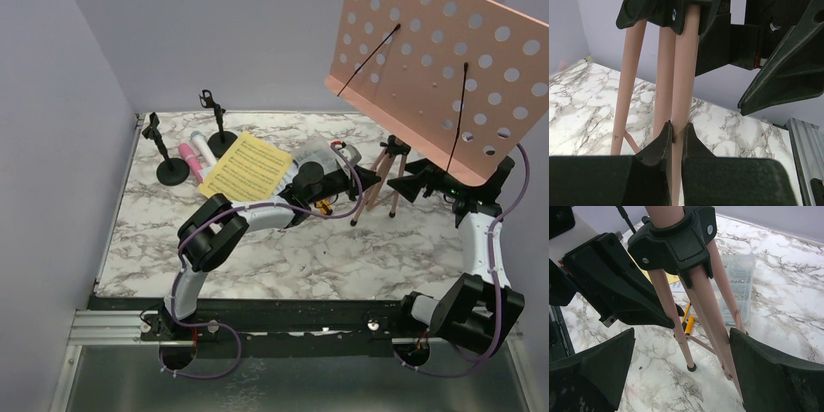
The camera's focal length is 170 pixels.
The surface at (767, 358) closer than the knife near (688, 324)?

Yep

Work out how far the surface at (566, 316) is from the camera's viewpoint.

61 cm

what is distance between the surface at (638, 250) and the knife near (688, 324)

31 cm

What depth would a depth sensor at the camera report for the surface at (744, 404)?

11 cm

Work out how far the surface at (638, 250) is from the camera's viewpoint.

12 cm

